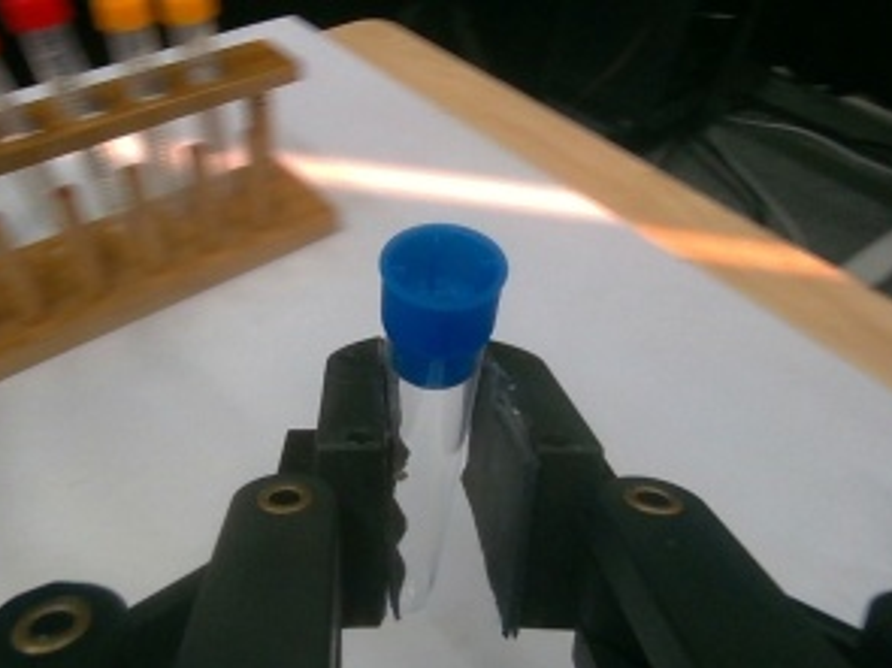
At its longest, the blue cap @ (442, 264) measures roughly 1.9 cm.
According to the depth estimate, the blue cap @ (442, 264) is 6.9 cm from the camera.
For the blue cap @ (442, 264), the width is 1.2 cm.
